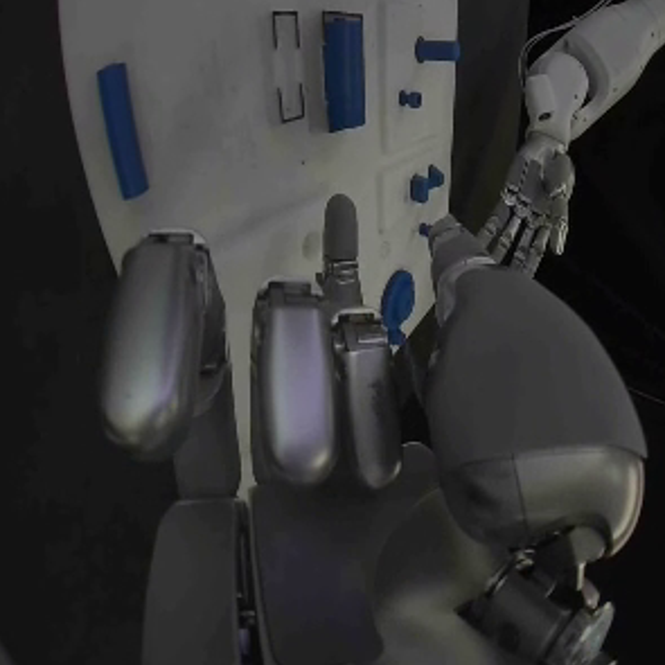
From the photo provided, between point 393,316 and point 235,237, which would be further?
point 393,316

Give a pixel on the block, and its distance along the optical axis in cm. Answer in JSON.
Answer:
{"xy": [343, 68], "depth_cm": 16.5}

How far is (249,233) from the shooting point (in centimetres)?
19.7

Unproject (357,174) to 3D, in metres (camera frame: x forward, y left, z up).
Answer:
(0.246, -0.019, 0.109)

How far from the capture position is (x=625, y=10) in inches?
6.89

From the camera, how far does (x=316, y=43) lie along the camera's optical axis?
0.555 feet

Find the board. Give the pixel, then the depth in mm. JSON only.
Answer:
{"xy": [210, 3], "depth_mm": 120}

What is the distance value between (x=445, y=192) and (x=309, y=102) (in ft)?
0.82

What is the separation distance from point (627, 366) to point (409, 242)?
2.784ft

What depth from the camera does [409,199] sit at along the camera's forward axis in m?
0.31

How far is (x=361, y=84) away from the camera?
17.6 cm

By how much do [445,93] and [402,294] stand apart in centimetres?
20.3

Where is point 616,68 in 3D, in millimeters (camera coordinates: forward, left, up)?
(205, -359, 268)

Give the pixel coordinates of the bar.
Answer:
[122, 131]

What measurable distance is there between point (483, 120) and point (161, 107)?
46.8cm

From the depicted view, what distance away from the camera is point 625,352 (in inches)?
24.56

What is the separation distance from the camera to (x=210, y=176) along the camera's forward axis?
16.5 cm

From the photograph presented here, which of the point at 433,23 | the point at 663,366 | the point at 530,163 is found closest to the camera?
the point at 433,23

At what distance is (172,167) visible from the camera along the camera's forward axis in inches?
5.78

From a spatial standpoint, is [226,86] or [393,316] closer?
[226,86]
